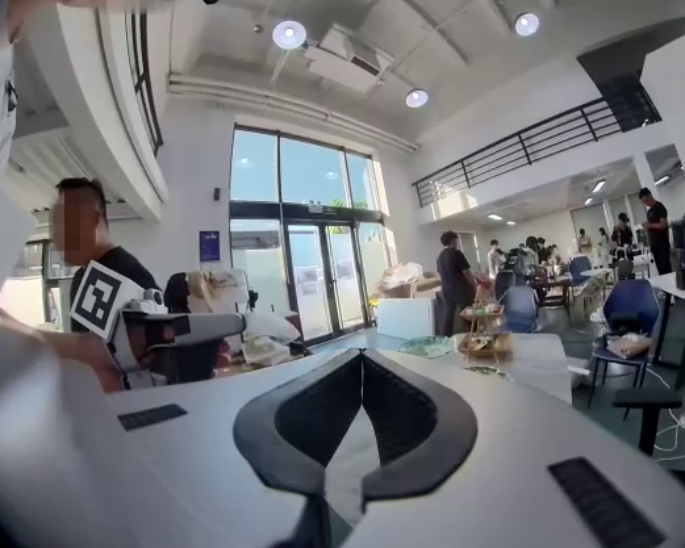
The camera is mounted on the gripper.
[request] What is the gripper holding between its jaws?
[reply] The gripper isn't holding anything; its jaw tips are closed on each other.
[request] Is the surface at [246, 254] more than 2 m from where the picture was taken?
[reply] Yes
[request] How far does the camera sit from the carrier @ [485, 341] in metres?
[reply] About 0.85 m.
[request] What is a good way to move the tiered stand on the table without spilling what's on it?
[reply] Keep it upright and move slowly.
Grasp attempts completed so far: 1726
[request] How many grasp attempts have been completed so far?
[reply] 1726 grasp attempts have been completed so far.
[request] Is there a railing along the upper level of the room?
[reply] Yes, a dark railing runs along the upper level.
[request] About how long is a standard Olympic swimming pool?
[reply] 50 metres
